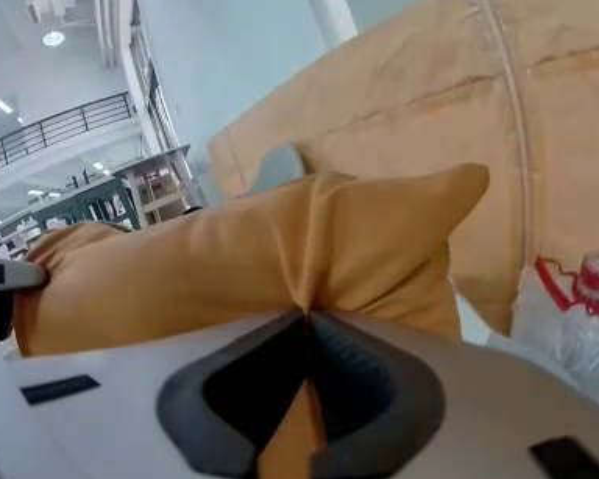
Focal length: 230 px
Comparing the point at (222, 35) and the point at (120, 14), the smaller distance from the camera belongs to the point at (222, 35).
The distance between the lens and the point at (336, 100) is 60.8 cm.
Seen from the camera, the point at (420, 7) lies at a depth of 31.8 cm.
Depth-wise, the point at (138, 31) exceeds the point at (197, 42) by 233.1 cm.
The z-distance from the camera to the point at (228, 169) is 136.6 cm.
